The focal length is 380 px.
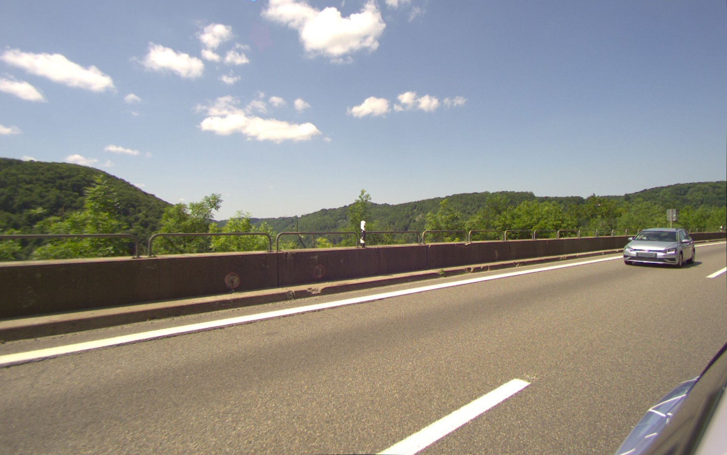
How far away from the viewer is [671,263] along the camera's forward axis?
1491 centimetres

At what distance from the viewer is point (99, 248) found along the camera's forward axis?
998 cm

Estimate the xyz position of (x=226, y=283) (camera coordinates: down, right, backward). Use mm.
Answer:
(1104, -2531, -7228)

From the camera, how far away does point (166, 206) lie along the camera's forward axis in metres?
16.4

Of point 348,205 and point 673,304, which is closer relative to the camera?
point 673,304

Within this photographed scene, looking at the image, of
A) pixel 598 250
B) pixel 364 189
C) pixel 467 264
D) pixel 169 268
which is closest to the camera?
pixel 169 268

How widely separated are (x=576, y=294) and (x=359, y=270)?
16.0 ft

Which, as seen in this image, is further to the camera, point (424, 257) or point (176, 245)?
point (176, 245)

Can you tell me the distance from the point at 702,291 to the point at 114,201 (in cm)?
1487

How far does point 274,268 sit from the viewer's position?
7.88m

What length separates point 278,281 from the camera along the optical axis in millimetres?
7925

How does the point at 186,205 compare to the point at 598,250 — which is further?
the point at 598,250

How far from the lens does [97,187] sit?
10.5m

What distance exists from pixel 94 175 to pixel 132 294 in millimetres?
6075

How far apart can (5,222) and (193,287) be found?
43.8ft

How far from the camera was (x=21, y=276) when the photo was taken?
17.4 ft

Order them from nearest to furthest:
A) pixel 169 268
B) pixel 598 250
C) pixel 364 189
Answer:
pixel 169 268 < pixel 364 189 < pixel 598 250

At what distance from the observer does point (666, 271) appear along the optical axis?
483 inches

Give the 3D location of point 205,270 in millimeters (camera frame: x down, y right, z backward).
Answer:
(842, -2835, -6968)

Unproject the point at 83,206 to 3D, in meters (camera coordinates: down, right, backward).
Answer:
(-0.44, -7.38, -10.09)

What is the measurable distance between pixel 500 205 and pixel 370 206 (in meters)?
18.0

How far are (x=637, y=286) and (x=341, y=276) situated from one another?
7.19 metres

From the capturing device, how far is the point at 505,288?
881 cm
